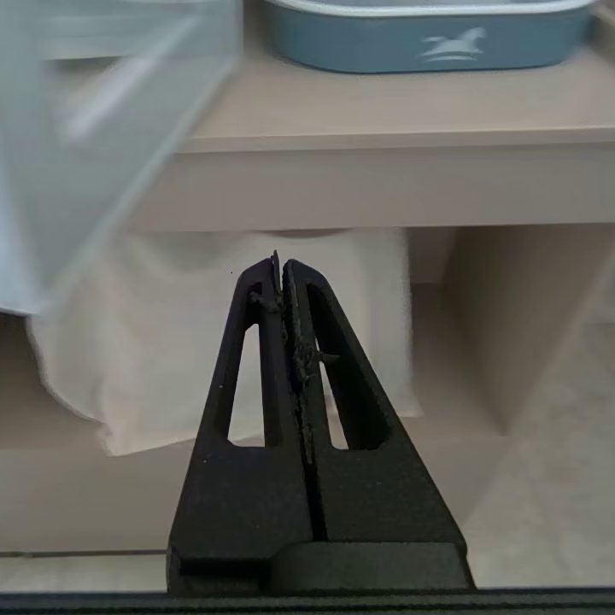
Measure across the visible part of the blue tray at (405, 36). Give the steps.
Real size: about 31.0 cm
Edge pixels: (270, 36), (584, 36)
Apparent size = 584 - 270 = 314 px
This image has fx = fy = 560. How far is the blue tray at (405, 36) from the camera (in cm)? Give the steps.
Distance from the camera = focal length * real size / apparent size = 560 * 31.0 / 314 = 55.3 cm
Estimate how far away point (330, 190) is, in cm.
50.2
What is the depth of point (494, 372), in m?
0.833
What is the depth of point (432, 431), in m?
0.821
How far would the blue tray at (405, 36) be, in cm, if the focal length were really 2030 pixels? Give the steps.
Distance from the camera = focal length * real size / apparent size = 2030 * 31.0 / 314 = 200.4 cm
